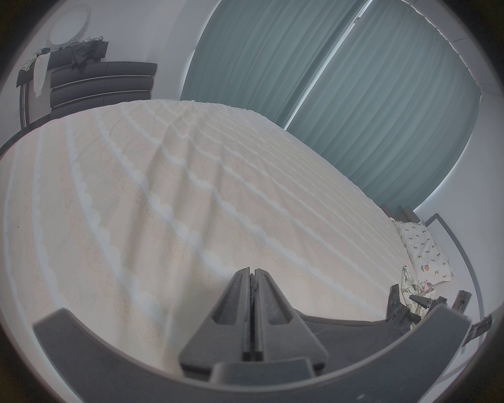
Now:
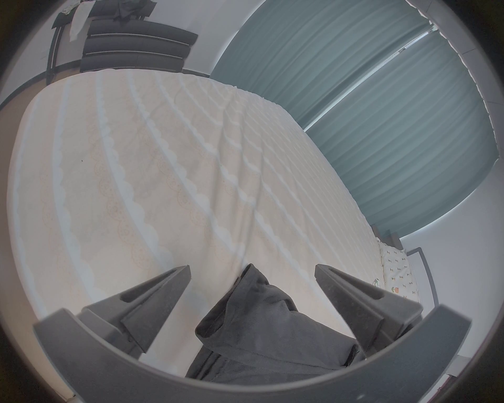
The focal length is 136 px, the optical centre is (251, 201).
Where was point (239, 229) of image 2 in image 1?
[174, 287]
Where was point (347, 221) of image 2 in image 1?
[356, 213]
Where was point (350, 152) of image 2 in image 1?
[338, 137]
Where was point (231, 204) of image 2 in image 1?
[161, 249]
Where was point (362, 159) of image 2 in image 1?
[352, 140]
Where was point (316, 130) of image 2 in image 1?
[297, 125]
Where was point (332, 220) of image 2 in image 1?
[337, 219]
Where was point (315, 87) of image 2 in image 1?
[284, 81]
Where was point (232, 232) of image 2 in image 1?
[162, 294]
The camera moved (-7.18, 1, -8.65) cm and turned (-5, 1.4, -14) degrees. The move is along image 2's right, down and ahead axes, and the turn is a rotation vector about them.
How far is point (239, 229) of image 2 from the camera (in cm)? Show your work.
Same point in image 1: (174, 287)
Lens distortion: too large to triangulate
Depth ≈ 19.2 cm
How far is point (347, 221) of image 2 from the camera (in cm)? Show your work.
Same point in image 1: (356, 213)
Lens distortion: too large to triangulate
Depth ≈ 57.7 cm
